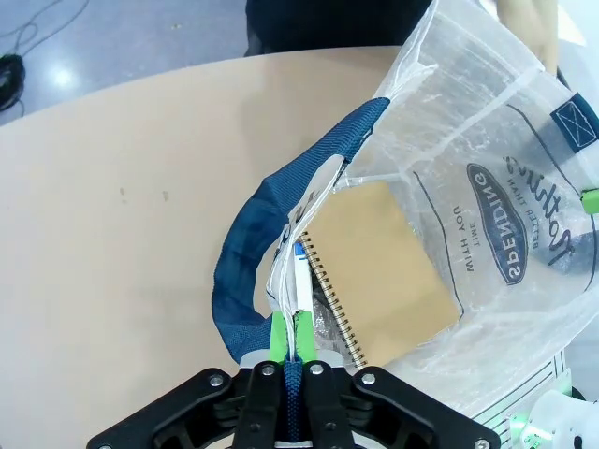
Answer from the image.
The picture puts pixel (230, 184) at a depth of 38.8cm.
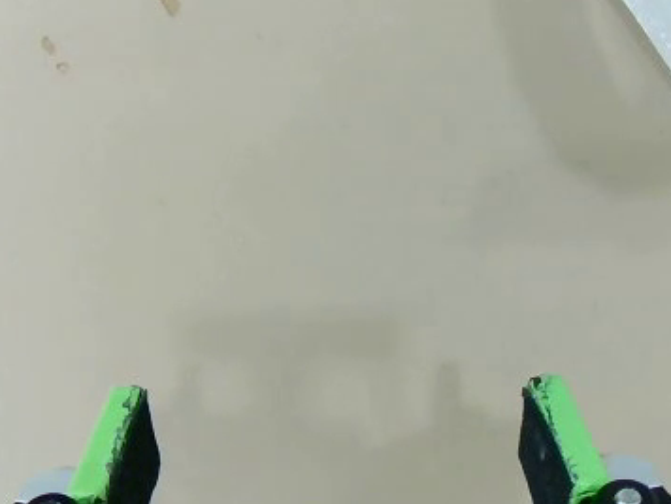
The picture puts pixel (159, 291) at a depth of 25.1cm.
